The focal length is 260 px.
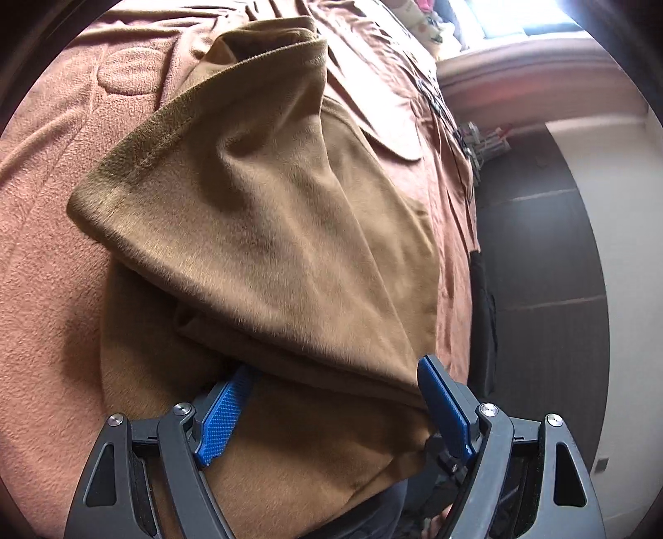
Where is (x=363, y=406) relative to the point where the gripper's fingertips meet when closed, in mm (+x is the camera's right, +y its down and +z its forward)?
(20, 44, 21)

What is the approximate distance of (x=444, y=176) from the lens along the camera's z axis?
489mm

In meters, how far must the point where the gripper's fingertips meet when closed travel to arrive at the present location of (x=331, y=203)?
0.08

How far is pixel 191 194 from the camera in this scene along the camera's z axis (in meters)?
0.08

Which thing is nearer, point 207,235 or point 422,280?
point 207,235

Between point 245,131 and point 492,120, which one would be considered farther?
point 492,120

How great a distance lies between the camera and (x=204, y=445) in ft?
0.20

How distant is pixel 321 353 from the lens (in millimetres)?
101

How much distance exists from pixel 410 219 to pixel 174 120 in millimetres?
232

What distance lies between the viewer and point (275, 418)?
11.5 centimetres

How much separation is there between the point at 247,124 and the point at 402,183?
0.25m

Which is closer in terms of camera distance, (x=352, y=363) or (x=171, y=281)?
(x=171, y=281)

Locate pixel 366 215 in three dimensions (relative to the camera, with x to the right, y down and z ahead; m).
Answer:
(0.028, -0.059, 0.204)

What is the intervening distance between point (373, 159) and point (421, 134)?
1.101 feet

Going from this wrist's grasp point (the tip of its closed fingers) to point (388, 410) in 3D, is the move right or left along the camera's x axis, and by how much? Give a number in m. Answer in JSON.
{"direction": "right", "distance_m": 0.039}

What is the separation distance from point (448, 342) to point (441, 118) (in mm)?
528

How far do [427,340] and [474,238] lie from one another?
1.763ft

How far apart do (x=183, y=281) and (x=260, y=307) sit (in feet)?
0.10

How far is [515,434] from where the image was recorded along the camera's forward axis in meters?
0.06

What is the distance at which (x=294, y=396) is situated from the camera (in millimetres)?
125

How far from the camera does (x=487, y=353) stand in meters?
0.44

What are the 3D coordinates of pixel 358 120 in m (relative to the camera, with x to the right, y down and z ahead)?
(0.030, -0.193, 0.247)

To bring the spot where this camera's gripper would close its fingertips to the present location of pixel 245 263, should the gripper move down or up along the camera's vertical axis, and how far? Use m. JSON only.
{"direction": "up", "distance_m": 0.043}

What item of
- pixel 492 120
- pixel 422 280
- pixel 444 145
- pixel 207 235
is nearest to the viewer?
pixel 207 235

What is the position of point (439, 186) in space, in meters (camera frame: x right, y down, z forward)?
(0.211, -0.196, 0.440)

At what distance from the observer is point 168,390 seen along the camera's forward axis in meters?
0.08

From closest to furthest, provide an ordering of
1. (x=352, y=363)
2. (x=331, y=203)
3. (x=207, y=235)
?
(x=207, y=235) < (x=352, y=363) < (x=331, y=203)
